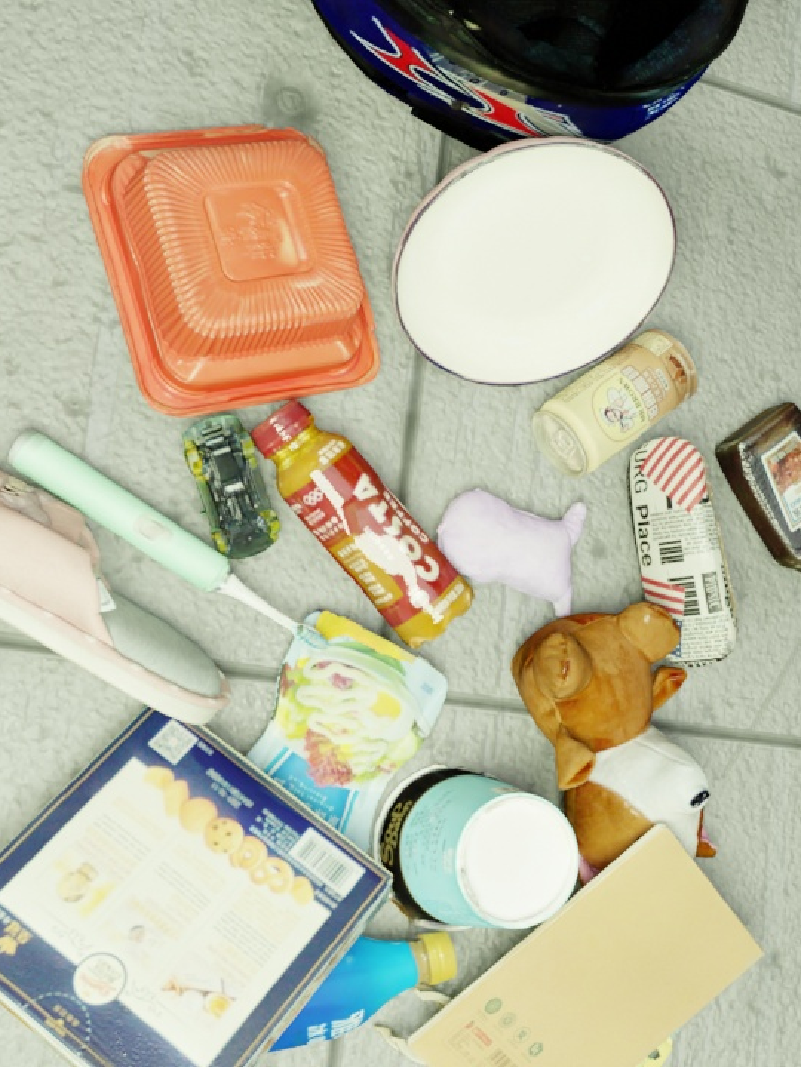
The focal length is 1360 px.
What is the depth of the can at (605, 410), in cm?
95.8
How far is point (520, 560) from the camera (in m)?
0.906
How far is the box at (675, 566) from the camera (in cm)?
95.1
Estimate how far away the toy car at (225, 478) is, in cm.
85.5
